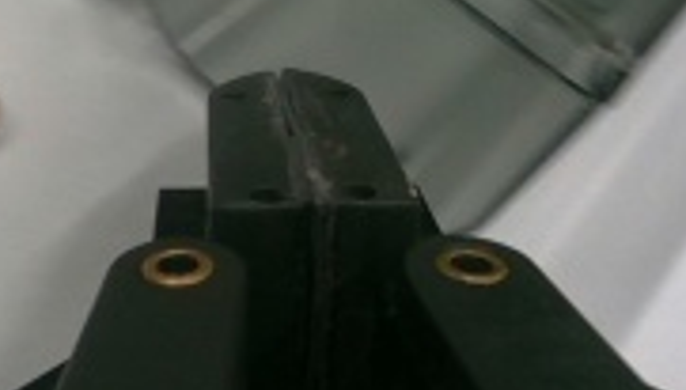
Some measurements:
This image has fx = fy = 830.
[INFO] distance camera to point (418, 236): 8.4 cm.
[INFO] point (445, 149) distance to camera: 12.4 cm.
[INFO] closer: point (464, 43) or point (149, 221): Point (149, 221).
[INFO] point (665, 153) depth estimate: 14.4 cm.
